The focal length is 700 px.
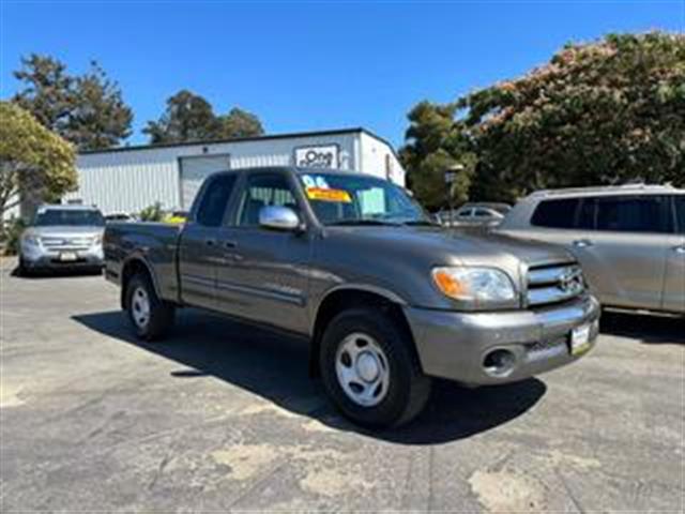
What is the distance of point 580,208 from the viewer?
8.58 meters

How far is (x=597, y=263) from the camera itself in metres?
8.21

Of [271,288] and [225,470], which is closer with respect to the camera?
[225,470]

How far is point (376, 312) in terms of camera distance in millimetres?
4770

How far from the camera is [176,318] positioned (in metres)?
8.86

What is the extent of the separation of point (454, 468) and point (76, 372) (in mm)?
3920

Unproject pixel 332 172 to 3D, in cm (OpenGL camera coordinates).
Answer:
(-9, 73, -611)

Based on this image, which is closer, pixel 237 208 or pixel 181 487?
pixel 181 487

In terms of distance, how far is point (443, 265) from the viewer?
443 centimetres

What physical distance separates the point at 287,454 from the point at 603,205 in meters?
5.60

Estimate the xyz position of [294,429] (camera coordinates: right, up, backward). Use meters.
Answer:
(-0.33, -1.19, -4.85)

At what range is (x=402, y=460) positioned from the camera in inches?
169

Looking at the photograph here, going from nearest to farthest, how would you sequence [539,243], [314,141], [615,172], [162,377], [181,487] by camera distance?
[181,487] < [539,243] < [162,377] < [615,172] < [314,141]

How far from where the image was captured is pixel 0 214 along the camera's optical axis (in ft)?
82.0

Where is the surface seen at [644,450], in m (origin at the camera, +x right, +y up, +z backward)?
(1.92, -1.23, -4.46)

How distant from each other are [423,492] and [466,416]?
1.36 meters

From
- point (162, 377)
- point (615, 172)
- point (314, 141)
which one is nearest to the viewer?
point (162, 377)

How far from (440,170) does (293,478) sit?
39860mm

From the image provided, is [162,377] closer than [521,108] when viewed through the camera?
Yes

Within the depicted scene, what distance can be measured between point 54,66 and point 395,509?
66.6m

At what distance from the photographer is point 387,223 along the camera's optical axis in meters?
5.69

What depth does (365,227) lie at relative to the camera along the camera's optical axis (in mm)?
5363

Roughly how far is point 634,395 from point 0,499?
4605mm
